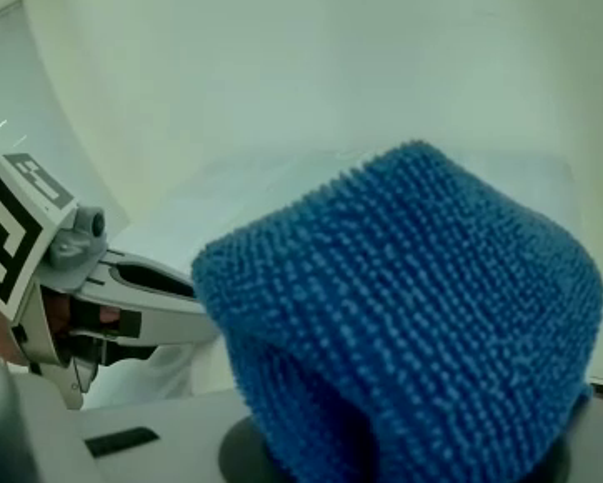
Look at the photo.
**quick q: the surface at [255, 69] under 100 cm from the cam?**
Yep

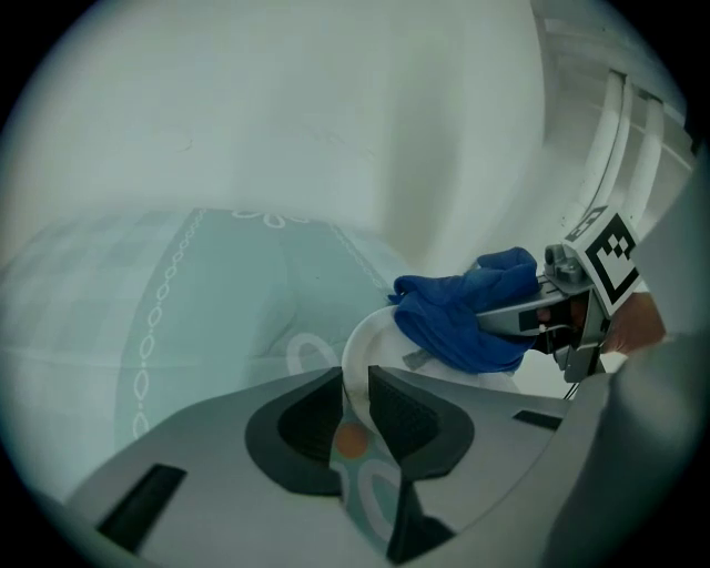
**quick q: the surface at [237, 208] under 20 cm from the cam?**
Nope

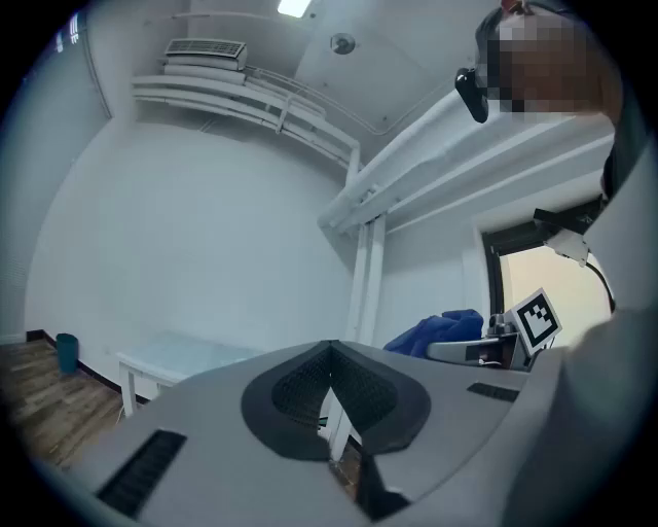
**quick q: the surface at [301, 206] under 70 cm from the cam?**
Nope

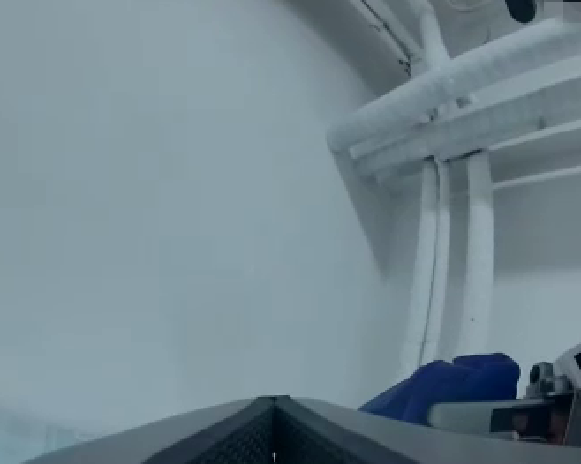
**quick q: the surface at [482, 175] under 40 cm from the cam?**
Nope

